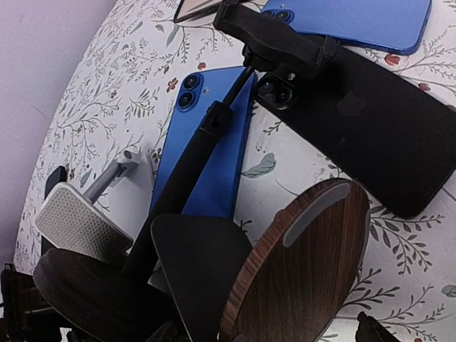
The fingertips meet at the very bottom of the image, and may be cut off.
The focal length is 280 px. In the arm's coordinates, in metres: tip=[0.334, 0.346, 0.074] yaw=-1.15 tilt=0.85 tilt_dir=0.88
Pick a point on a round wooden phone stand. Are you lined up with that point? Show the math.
Round wooden phone stand: pixel (298, 274)
Spot straight below the gripper: (268, 335)
Error right in the picture ≈ 0.014 m
Error up in the picture ≈ 0.022 m
Picture right, in the arm's axes = (cos(yaw), sin(yaw)) = (cos(-1.15), sin(-1.15)) = (0.408, -0.913)
Picture up, in the arm's axes = (-sin(yaw), cos(yaw)) = (0.913, 0.408)
Move = error right × picture right + error up × picture up = 0.014 × (0.408, -0.913) + 0.022 × (0.913, 0.408) = (0.026, -0.004) m
New position = tip + move = (0.334, 0.346) + (0.026, -0.004) = (0.360, 0.342) m
Length of the move = √(0.026² + (-0.004)²) = 0.026 m
Lined up (within 0.02 m)? 0.026 ≥ 0.02, so no
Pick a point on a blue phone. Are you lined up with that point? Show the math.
Blue phone: pixel (213, 197)
Spot straight below the gripper: (268, 335)
Error right in the picture ≈ -0.068 m
Error up in the picture ≈ 0.076 m
Picture right, in the arm's axes = (cos(yaw), sin(yaw)) = (cos(-1.15), sin(-1.15)) = (0.408, -0.913)
Picture up, in the arm's axes = (-sin(yaw), cos(yaw)) = (0.913, 0.408)
Move = error right × picture right + error up × picture up = -0.068 × (0.408, -0.913) + 0.076 × (0.913, 0.408) = (0.042, 0.093) m
New position = tip + move = (0.334, 0.346) + (0.042, 0.093) = (0.376, 0.439) m
Length of the move = √(0.042² + 0.093²) = 0.102 m
Lined up (within 0.02 m)? 0.102 ≥ 0.02, so no
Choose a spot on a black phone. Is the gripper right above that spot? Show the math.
Black phone: pixel (391, 135)
Spot straight below the gripper: (268, 335)
Error right in the picture ≈ 0.052 m
Error up in the picture ≈ 0.096 m
Picture right, in the arm's axes = (cos(yaw), sin(yaw)) = (cos(-1.15), sin(-1.15)) = (0.408, -0.913)
Picture up, in the arm's axes = (-sin(yaw), cos(yaw)) = (0.913, 0.408)
Move = error right × picture right + error up × picture up = 0.052 × (0.408, -0.913) + 0.096 × (0.913, 0.408) = (0.109, -0.008) m
New position = tip + move = (0.334, 0.346) + (0.109, -0.008) = (0.443, 0.338) m
Length of the move = √(0.109² + (-0.008)²) = 0.109 m
Lined up (within 0.02 m)? 0.109 ≥ 0.02, so no
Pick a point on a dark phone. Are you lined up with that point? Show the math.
Dark phone: pixel (55, 175)
Spot straight below the gripper: (268, 335)
Error right in the picture ≈ -0.379 m
Error up in the picture ≈ 0.153 m
Picture right, in the arm's axes = (cos(yaw), sin(yaw)) = (cos(-1.15), sin(-1.15)) = (0.408, -0.913)
Picture up, in the arm's axes = (-sin(yaw), cos(yaw)) = (0.913, 0.408)
Move = error right × picture right + error up × picture up = -0.379 × (0.408, -0.913) + 0.153 × (0.913, 0.408) = (-0.015, 0.408) m
New position = tip + move = (0.334, 0.346) + (-0.015, 0.408) = (0.319, 0.754) m
Length of the move = √((-0.015)² + 0.408²) = 0.408 m
Lined up (within 0.02 m)? 0.408 ≥ 0.02, so no
